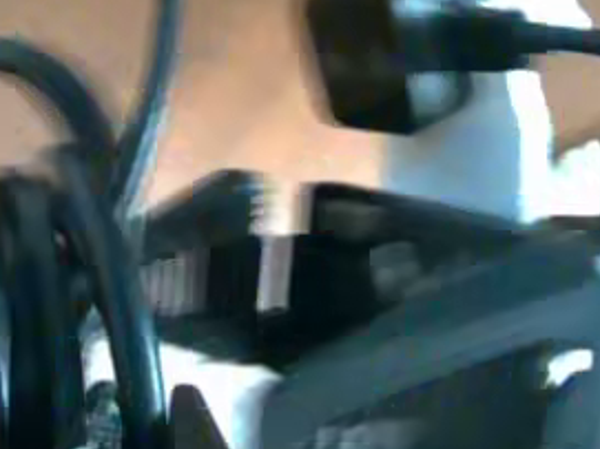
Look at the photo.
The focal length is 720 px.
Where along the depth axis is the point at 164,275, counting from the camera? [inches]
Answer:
8.8
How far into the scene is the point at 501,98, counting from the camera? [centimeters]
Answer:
18.9
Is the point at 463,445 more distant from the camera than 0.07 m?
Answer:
yep
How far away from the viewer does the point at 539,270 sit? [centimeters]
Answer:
13.7
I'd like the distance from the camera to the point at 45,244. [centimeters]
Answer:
10.8
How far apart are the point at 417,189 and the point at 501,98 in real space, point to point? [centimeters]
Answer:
3.8
